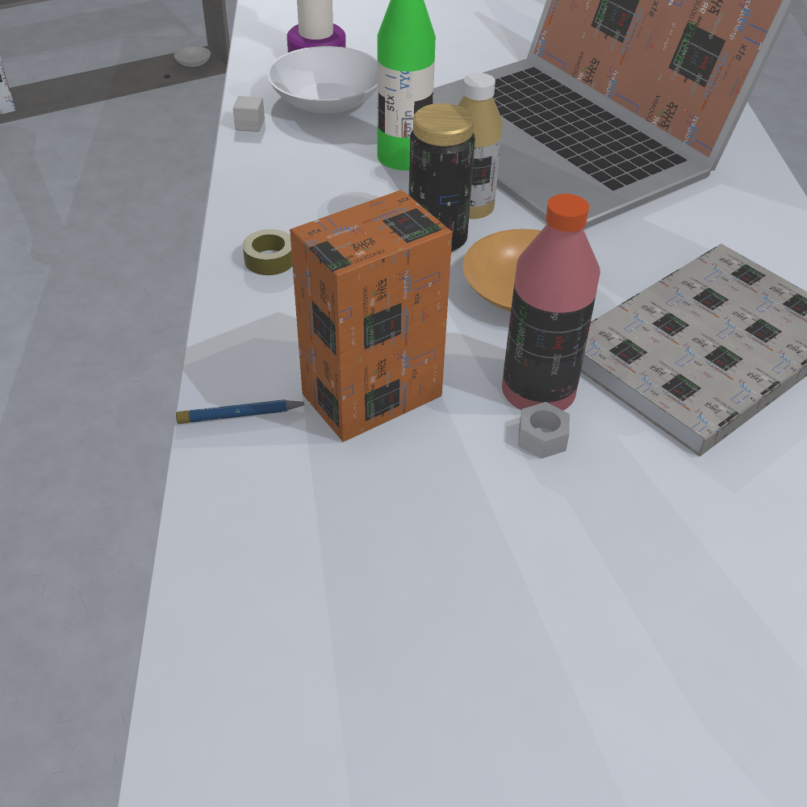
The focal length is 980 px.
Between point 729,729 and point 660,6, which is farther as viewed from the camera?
point 660,6

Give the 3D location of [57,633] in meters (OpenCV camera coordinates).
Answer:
(-0.522, 0.348, 1.483)

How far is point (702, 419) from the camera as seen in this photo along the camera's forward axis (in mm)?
788

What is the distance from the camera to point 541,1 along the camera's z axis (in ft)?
4.626

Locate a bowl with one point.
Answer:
(324,78)

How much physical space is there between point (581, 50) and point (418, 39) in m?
0.291

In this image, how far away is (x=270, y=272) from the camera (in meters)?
0.942

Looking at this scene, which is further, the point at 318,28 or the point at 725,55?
the point at 318,28

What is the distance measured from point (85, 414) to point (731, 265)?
1264 millimetres

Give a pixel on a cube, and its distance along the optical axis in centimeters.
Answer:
(248, 113), 111.9 centimeters

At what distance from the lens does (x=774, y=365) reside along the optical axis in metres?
0.835

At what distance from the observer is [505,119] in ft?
3.750

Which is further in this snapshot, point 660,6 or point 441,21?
point 441,21

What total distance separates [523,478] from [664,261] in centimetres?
32.9

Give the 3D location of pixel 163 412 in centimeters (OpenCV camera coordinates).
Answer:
(-44.4, 1.7, 181.7)

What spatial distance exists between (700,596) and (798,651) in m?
0.072

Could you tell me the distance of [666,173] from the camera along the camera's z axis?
106.6 centimetres

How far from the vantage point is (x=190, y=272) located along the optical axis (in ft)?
6.951

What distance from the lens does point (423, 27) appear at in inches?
38.66
